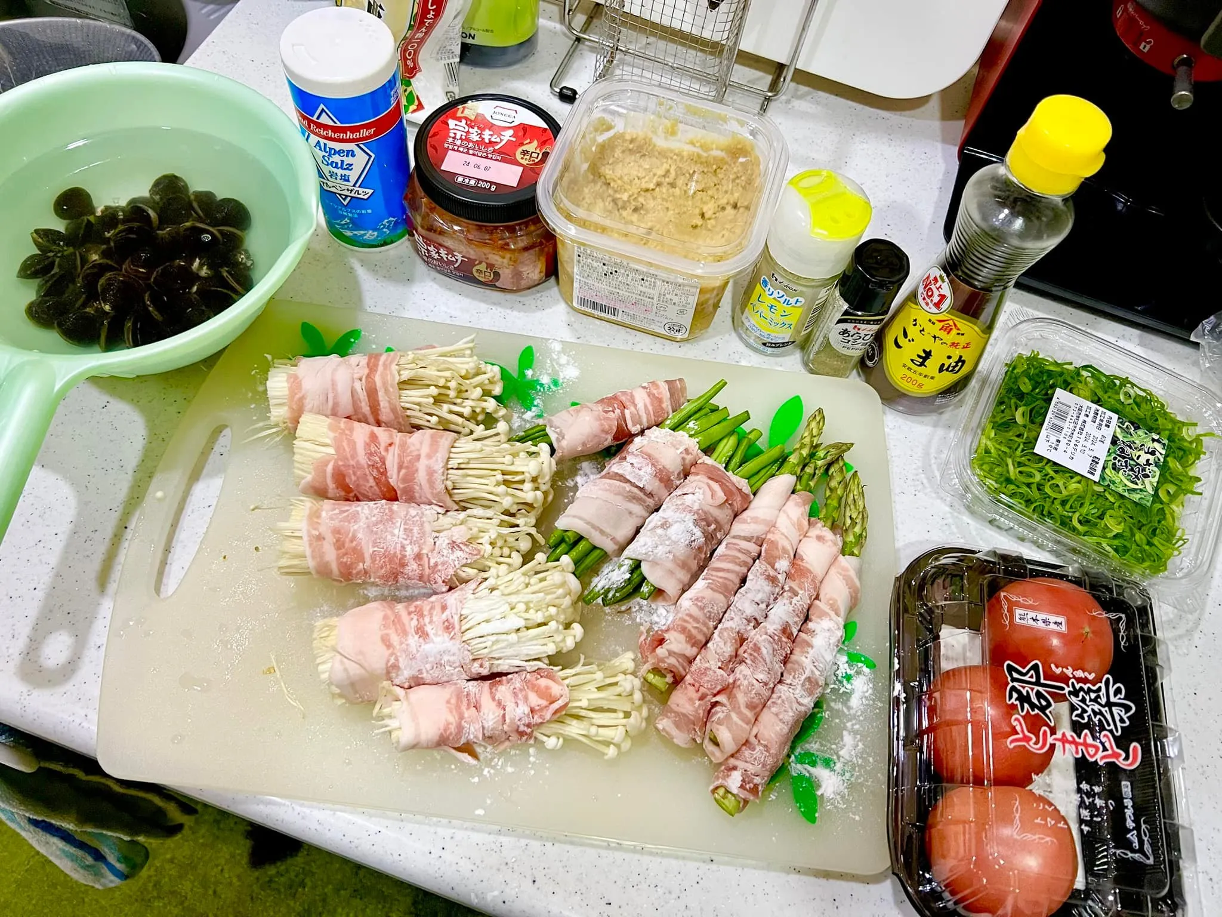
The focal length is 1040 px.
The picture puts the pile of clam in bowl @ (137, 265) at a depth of 576 mm.
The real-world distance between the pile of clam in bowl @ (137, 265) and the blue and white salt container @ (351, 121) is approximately 145 mm.
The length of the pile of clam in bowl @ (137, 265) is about 126 mm.
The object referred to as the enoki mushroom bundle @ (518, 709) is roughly 131 mm long.
